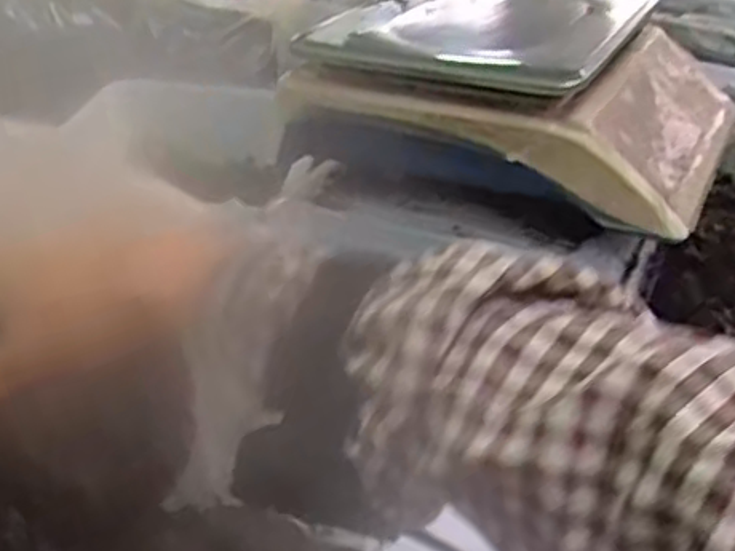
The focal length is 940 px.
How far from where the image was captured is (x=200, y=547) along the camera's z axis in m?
0.585

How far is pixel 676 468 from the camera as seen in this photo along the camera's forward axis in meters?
0.240

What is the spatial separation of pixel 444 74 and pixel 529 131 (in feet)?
0.270

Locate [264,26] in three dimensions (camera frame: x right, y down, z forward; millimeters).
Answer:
(-133, -320, 1241)

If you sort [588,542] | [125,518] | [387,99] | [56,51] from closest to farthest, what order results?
[588,542] → [125,518] → [387,99] → [56,51]

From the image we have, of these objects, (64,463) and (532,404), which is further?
(64,463)

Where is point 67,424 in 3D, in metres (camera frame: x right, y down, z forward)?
(-0.199, 0.099, 0.624)

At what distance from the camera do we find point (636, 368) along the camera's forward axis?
0.260 m

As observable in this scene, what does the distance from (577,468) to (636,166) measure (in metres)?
0.465

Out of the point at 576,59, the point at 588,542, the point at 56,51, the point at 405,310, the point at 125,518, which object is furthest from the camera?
the point at 56,51

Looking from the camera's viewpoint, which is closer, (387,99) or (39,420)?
(39,420)

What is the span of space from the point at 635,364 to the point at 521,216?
0.495 meters

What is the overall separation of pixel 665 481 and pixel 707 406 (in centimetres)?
2.6

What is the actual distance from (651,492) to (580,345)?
0.189ft

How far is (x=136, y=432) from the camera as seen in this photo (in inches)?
24.34

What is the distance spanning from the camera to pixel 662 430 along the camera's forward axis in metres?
0.249

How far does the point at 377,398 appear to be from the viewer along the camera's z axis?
29.8cm

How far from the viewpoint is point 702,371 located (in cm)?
25.9

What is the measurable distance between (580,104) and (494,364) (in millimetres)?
466

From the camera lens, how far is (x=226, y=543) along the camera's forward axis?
596 millimetres

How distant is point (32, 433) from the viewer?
0.625 m

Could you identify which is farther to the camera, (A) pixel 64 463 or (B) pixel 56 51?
(B) pixel 56 51

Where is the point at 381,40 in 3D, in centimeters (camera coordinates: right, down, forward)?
(1.1, -17.8, 73.2)
